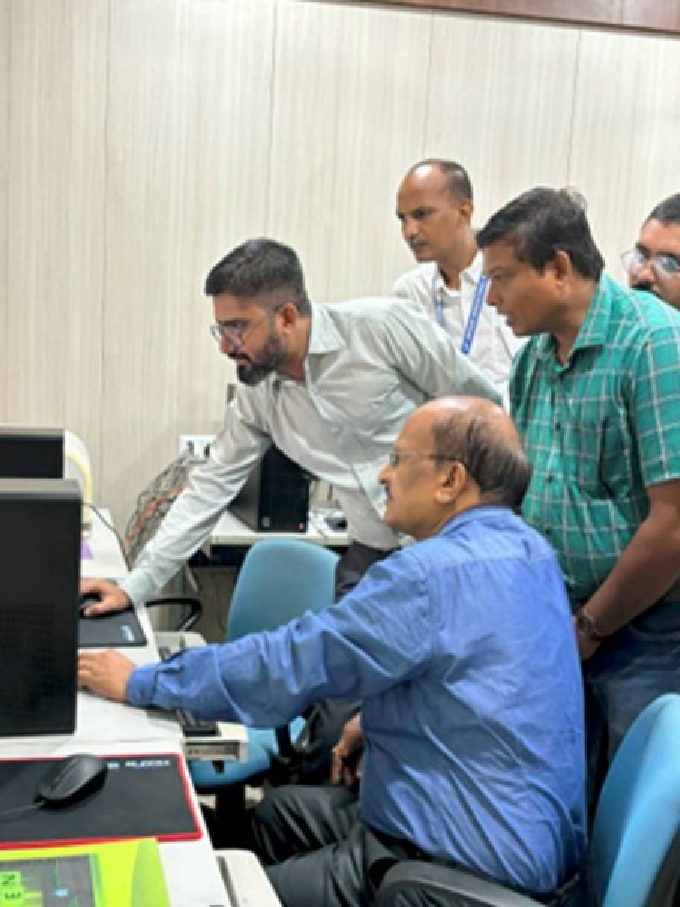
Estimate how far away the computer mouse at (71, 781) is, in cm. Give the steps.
Edge pixels: (35, 799), (107, 763)
True span: about 11.1 cm
Span in pixels = sqrt((107 - 35)^2 + (799 - 763)^2) = 80 px
Focal length: about 940 px
Distance from the camera = focal length * true span / span in pixels = 940 * 11.1 / 80 = 130.4 cm
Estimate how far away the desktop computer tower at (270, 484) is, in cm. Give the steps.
Edge pixels: (297, 464), (251, 529)
True span: about 27.5 cm
Span in pixels = sqrt((297 - 251)^2 + (529 - 464)^2) = 80 px
Distance from the camera = focal length * true span / span in pixels = 940 * 27.5 / 80 = 323.1 cm
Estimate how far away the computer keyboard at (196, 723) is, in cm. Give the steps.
Edge pixels: (172, 714), (219, 728)
True span: about 8.2 cm
Span in pixels = sqrt((219 - 172)^2 + (728 - 714)^2) = 49 px
Distance from the camera = focal length * true span / span in pixels = 940 * 8.2 / 49 = 157.3 cm
